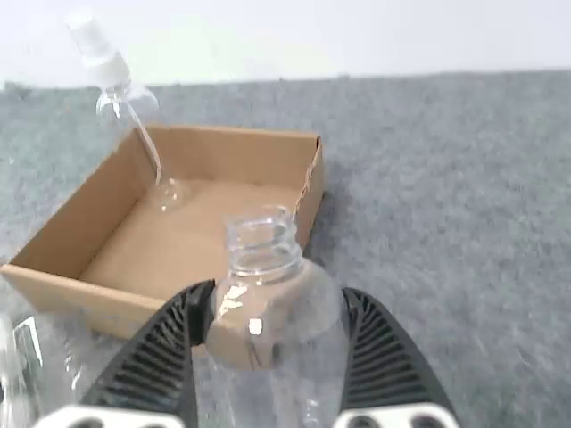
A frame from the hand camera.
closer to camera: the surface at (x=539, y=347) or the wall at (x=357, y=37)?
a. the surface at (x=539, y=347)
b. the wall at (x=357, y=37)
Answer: a
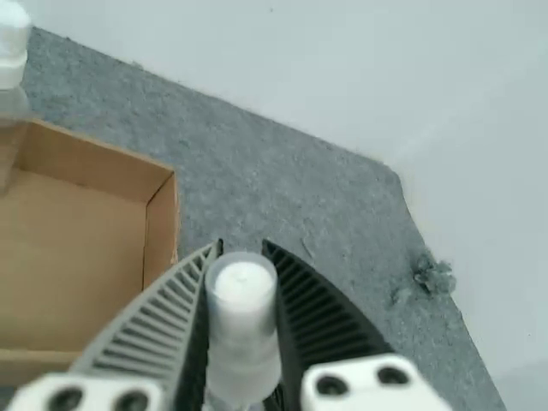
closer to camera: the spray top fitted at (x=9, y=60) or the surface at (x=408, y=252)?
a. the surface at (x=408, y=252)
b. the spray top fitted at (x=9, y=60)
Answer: b
